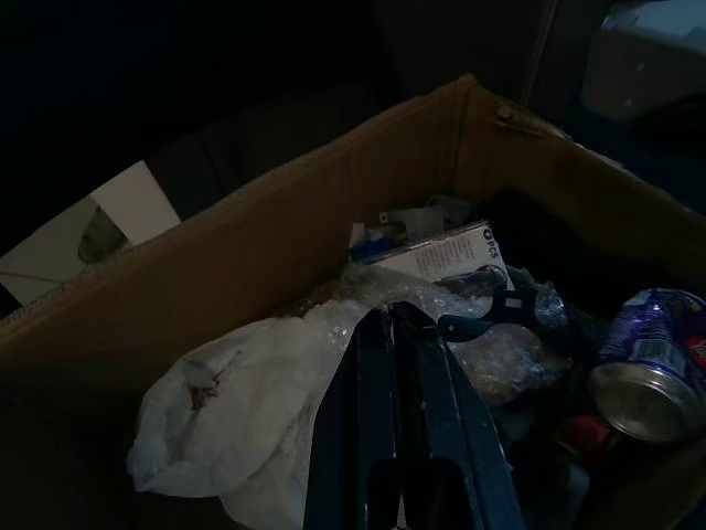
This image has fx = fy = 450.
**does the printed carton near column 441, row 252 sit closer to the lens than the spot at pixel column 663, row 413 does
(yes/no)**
No

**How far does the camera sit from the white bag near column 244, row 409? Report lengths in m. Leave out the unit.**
0.312

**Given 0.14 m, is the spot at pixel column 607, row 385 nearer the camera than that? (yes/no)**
No

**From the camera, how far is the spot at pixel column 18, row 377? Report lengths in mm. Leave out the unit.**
276

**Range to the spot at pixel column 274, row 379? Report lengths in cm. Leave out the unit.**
31.5

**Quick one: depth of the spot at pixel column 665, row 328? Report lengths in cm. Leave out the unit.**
27.8

